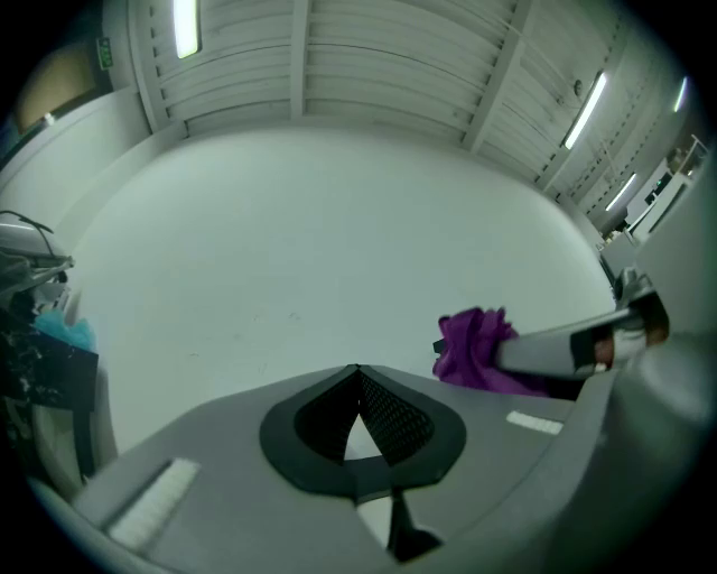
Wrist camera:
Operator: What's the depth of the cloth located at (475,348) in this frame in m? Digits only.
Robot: 0.107
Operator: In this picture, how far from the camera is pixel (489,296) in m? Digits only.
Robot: 0.384
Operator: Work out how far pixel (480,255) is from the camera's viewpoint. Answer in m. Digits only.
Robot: 0.455
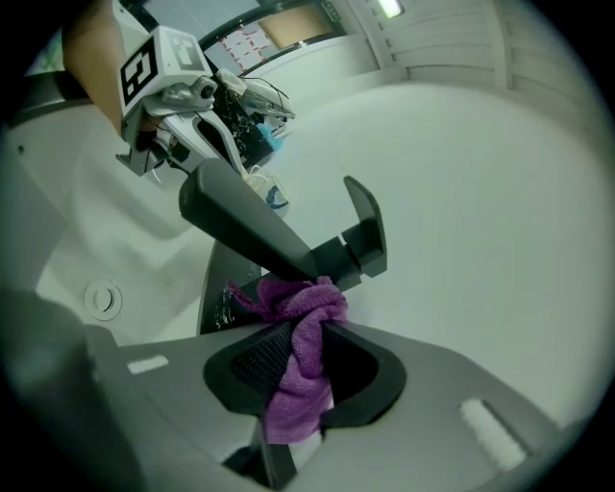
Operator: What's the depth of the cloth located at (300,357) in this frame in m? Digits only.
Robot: 0.085
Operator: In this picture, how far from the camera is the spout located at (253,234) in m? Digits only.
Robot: 0.060
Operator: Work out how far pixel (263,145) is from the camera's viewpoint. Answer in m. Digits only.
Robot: 0.668
